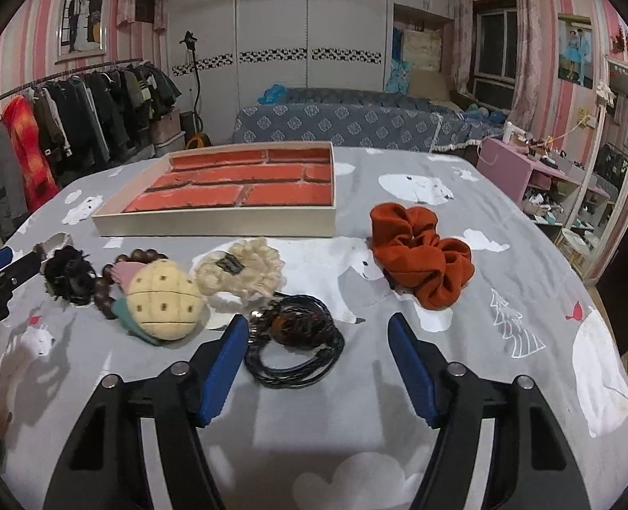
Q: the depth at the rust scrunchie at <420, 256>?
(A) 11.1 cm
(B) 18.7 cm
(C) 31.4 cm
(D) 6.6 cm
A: (B)
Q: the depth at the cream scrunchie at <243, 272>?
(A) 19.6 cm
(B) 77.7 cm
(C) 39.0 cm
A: (A)
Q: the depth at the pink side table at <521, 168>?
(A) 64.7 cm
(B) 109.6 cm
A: (B)
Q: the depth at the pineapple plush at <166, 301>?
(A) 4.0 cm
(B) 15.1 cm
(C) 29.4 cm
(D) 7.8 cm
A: (B)
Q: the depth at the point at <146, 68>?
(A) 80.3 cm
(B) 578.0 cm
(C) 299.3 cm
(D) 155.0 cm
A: (D)
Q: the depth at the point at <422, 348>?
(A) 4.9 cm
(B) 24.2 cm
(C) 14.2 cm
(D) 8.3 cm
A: (D)
